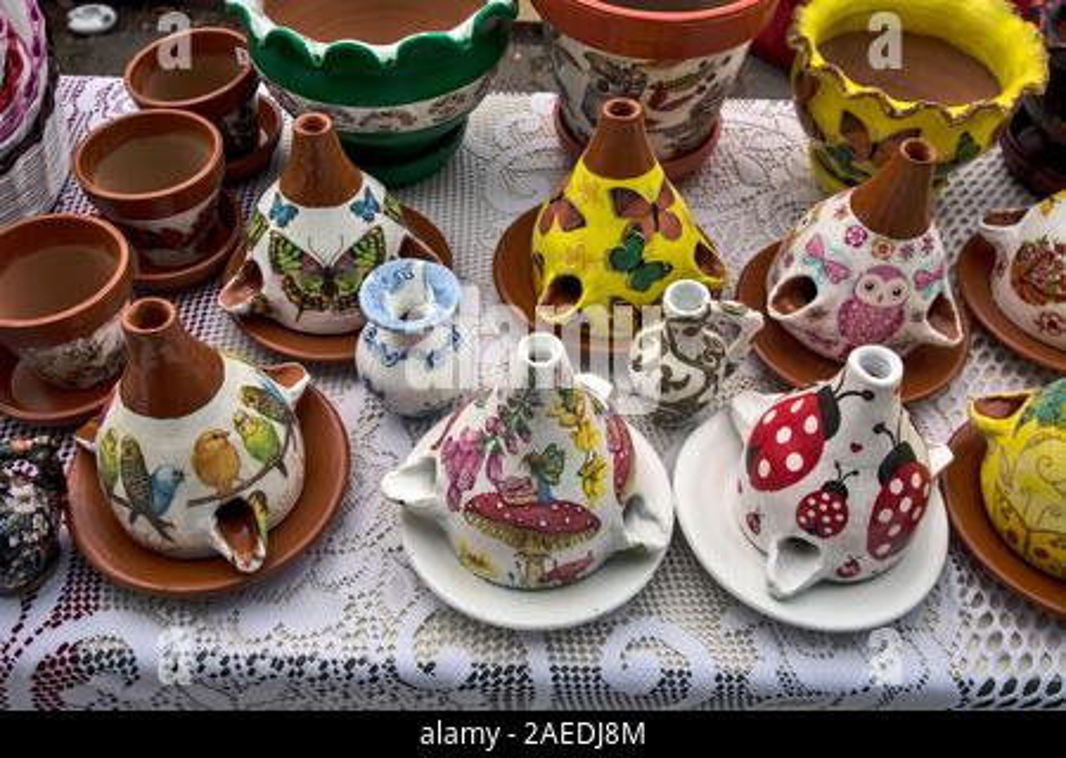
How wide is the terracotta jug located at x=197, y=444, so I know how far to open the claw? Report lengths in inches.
5.2
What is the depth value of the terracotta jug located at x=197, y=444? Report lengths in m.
0.947
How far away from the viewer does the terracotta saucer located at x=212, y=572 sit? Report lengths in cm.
97.4
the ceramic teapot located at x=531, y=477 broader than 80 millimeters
yep
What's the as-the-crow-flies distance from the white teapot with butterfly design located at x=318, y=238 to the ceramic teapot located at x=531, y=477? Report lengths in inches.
9.2
